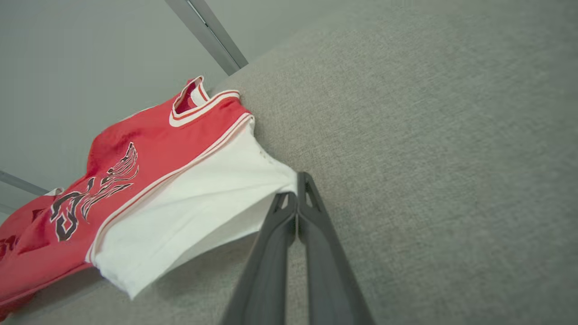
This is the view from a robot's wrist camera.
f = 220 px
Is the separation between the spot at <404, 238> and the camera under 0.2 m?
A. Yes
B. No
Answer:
A
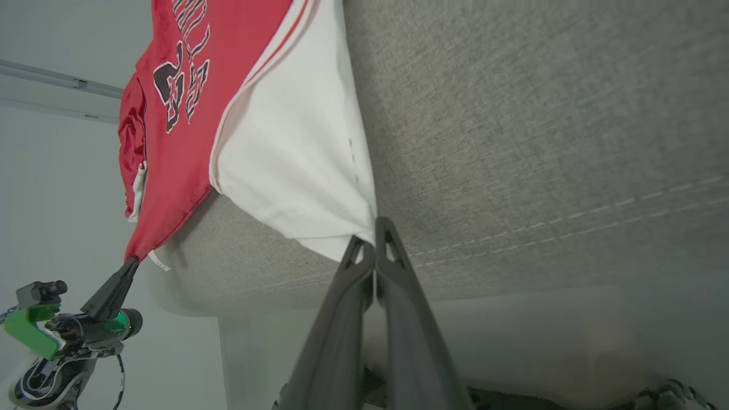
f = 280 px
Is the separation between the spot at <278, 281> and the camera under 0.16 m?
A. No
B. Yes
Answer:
A
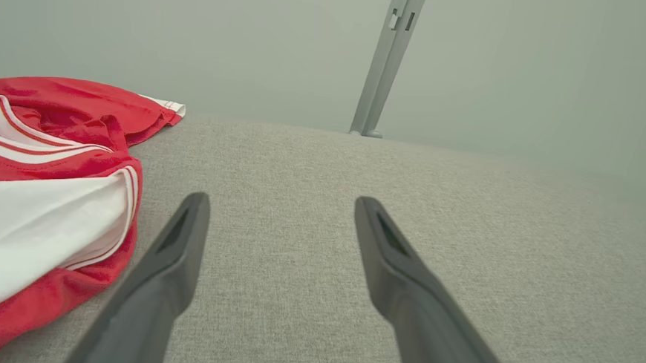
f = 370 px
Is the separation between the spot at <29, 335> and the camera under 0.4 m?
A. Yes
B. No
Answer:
A
